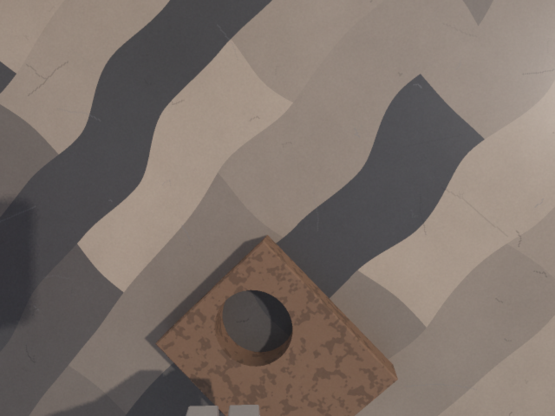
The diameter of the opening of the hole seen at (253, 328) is 2.5 centimeters.
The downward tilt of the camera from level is 81°.
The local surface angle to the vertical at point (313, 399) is 90°.
